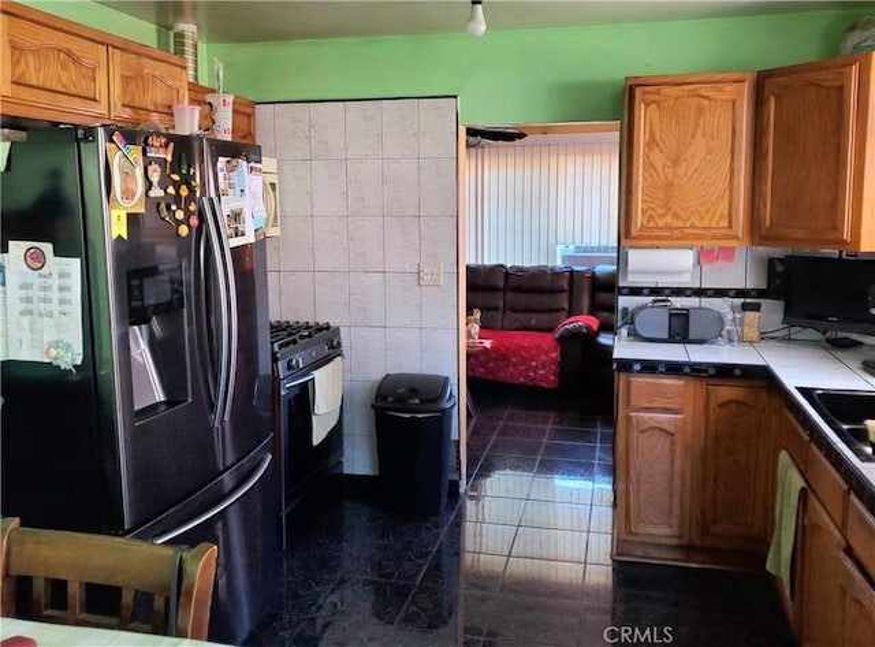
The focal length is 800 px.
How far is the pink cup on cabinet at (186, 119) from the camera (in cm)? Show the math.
Edge pixels: (186, 104), (186, 135)
Physical span ≈ 11.2 cm
Apparent span = 135 - 104 = 31 px
Distance from the camera = focal length * physical span / apparent span = 800 * 11.2 / 31 = 289.0 cm
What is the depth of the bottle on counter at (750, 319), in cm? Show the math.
Edge pixels: (750, 300), (750, 343)
Physical span ≈ 19.3 cm
Apparent span = 343 - 300 = 43 px
Distance from the camera = focal length * physical span / apparent span = 800 * 19.3 / 43 = 359.1 cm
